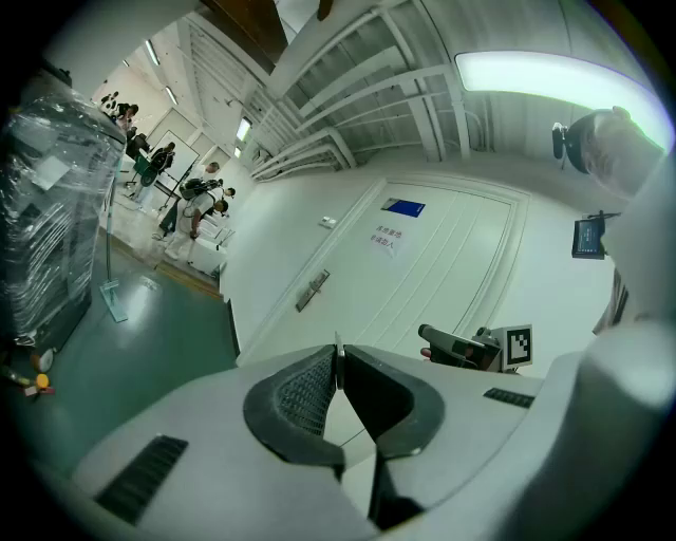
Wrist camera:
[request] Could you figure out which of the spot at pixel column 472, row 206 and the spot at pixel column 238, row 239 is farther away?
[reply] The spot at pixel column 238, row 239.
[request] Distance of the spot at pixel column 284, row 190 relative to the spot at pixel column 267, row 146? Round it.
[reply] 140 cm.
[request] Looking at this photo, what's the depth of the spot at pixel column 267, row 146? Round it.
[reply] 287 cm.
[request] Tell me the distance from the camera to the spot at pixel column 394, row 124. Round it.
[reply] 116 cm.
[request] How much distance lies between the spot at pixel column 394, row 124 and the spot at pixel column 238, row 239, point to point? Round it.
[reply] 333 cm.
